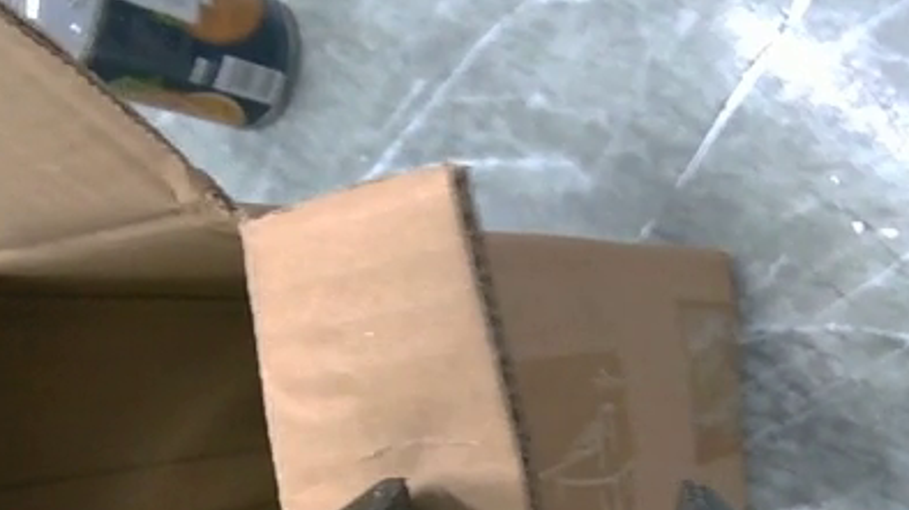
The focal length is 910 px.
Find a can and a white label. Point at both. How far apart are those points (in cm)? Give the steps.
Can: pixel (185, 40), depth ≈ 42.6 cm
White label: pixel (243, 79), depth ≈ 45.8 cm
Difference across the image ≈ 1.8 cm
Depth difference = 45.8 - 42.6 = 3.2 cm
Total distance = sqrt(difference across the image^2 + depth difference^2) = sqrt(1.8^2 + 3.2^2) = 3.7 cm
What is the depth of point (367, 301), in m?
0.150
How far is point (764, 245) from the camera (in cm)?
33.7
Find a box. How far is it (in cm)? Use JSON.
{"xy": [146, 379], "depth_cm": 28.8}
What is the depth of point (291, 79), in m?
0.478
